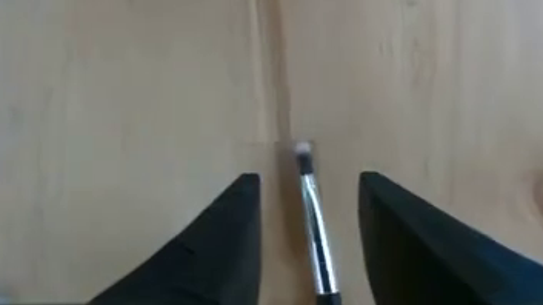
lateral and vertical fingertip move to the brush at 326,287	0.4cm right; 3.2cm down
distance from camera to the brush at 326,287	12.9cm
